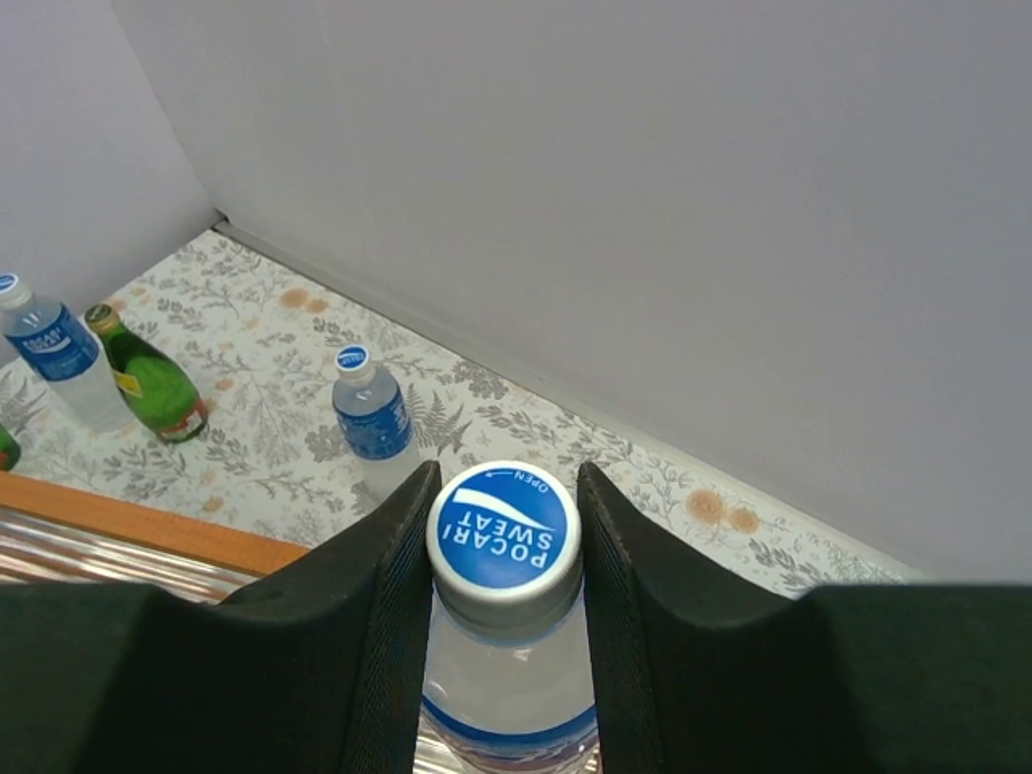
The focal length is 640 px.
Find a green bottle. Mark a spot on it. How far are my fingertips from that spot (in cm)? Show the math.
Where the fingertips would meet: pixel (510, 475), depth ≈ 14.9 cm
Green bottle: pixel (158, 394), depth ≈ 67.5 cm
Ahead = object depth - fingertip depth = 67.5 - 14.9 = 52.6 cm
Right of the fingertips ≈ -38.2 cm
Down from the fingertips ≈ -1.9 cm
Total distance = sqrt(ahead^2 + right^2 + down^2) = sqrt(52.6^2 + (-38.2)^2 + (-1.9)^2) = 65.0 cm
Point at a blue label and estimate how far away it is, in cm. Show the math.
Location: (62, 350)
Edge pixels: (43, 329), (79, 375)
Apparent size = sqrt((79 - 43)^2 + (375 - 329)^2) = 58 px
True size ≈ 6.1 cm
Depth = focal length * true size / apparent size = 640 * 6.1 / 58 = 67.3 cm
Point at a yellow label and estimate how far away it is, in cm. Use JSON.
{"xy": [126, 382], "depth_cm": 65.4}
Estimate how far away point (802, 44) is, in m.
0.386
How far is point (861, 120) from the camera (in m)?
0.394
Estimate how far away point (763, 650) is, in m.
0.044
